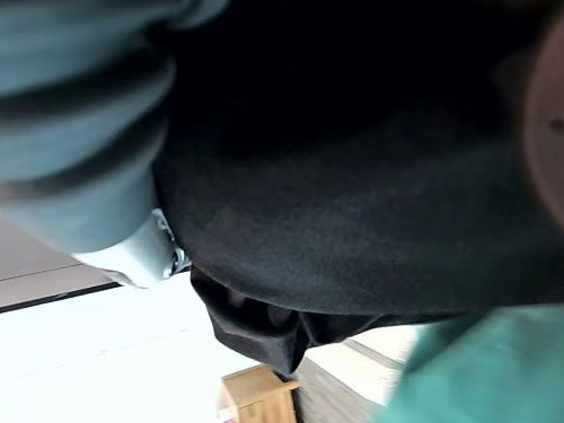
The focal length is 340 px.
For this image, determine the depth of the surface at <404, 140>. Give it in mm.
Answer: 68mm.
For this image, determine the depth of the surface at <255, 201>. Give it in mm.
Answer: 72mm.
For this image, determine the depth of the surface at <349, 151>. Give it in mm.
Answer: 69mm.
For this image, determine the depth of the surface at <410, 297>. Give it in mm.
Answer: 76mm.
For this image, determine the depth of the surface at <263, 292>. Give it in mm.
Answer: 81mm.
